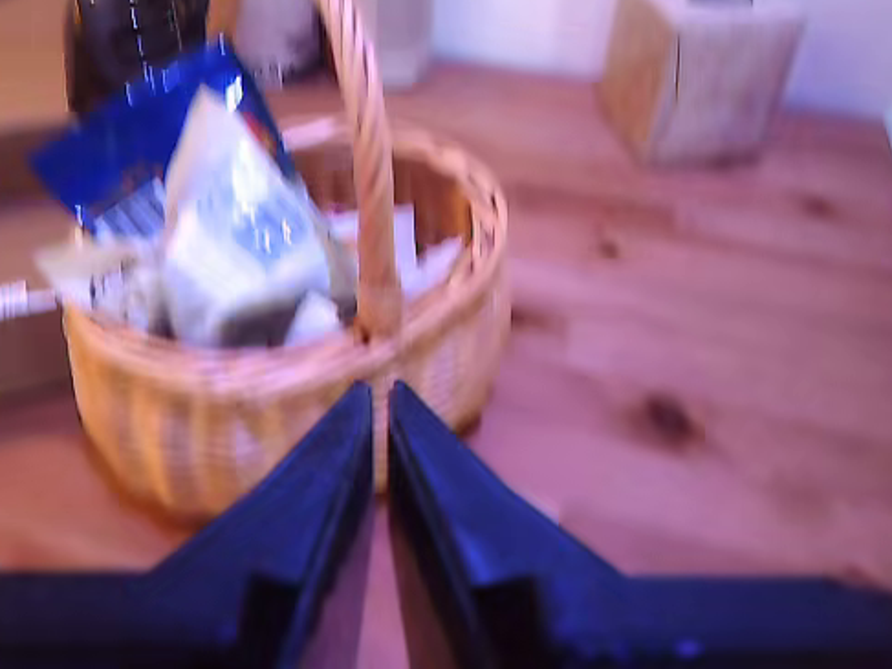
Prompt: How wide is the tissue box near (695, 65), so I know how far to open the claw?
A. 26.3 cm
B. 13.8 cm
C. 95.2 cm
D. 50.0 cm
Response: B. 13.8 cm

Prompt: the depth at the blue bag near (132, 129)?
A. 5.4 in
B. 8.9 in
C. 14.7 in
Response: C. 14.7 in

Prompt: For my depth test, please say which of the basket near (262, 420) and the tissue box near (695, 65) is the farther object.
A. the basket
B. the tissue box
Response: B. the tissue box

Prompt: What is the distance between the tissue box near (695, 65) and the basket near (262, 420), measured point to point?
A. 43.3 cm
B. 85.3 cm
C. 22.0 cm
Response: A. 43.3 cm

